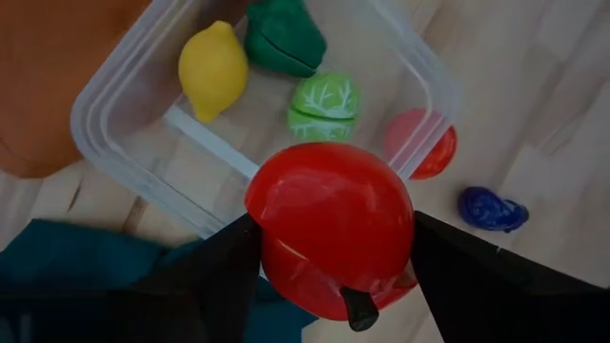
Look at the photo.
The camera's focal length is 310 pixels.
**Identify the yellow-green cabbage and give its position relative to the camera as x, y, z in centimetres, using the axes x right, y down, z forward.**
[1.2, -4.5, 19.9]

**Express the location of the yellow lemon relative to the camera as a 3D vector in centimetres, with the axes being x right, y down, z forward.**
[-5.7, -6.3, 18.5]

